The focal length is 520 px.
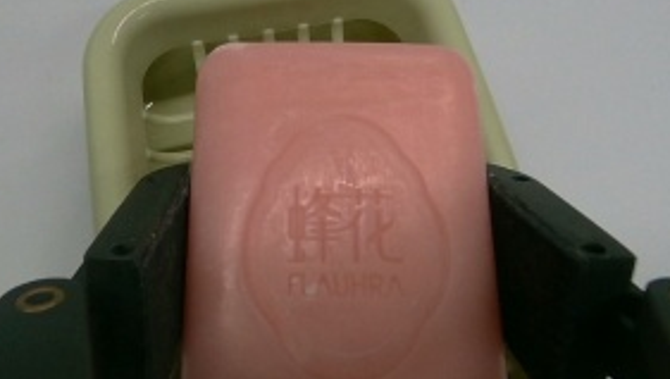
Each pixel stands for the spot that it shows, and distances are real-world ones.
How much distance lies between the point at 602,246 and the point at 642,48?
0.116 metres

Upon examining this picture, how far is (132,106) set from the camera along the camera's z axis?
10.8 cm

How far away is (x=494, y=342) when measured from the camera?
0.083 meters

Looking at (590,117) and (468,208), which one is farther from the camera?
(590,117)

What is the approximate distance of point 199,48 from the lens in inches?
4.78

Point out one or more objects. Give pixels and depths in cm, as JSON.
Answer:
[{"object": "pale green soap dish", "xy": [129, 29], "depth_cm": 10.9}, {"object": "pink soap bar", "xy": [344, 244], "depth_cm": 8.0}]

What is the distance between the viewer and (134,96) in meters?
0.110

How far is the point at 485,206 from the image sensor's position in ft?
0.286

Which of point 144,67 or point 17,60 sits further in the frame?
point 17,60

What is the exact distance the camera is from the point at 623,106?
0.155 meters

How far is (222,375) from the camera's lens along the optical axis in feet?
0.246

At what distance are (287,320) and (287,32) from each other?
0.251 feet

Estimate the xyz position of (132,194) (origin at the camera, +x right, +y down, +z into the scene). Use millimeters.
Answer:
(-33, 1, 81)

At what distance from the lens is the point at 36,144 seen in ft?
0.428

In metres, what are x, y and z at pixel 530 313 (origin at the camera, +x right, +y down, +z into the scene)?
(0.029, 0.018, 0.081)

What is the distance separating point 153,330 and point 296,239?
0.080ft

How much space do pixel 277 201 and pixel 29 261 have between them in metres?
0.081

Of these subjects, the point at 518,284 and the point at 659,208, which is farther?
the point at 659,208
